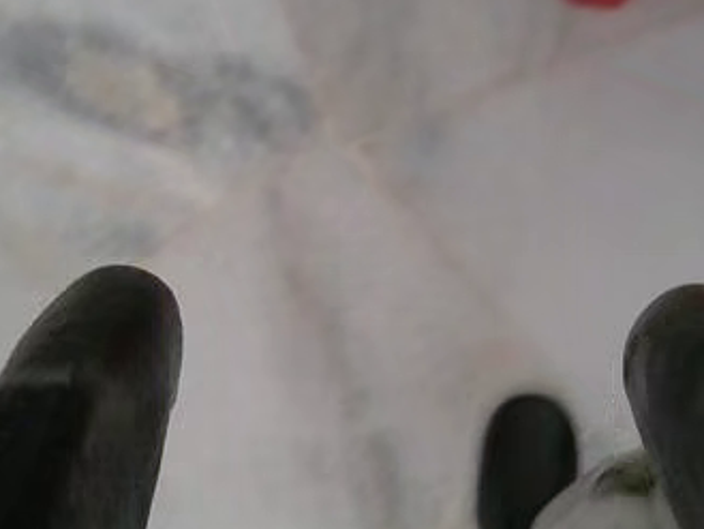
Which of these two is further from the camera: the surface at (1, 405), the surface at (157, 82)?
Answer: surface at (157, 82)
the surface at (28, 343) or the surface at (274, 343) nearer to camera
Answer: surface at (28, 343)
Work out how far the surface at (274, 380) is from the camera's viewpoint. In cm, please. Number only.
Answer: 65.4
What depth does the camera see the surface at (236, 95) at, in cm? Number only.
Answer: 68.2
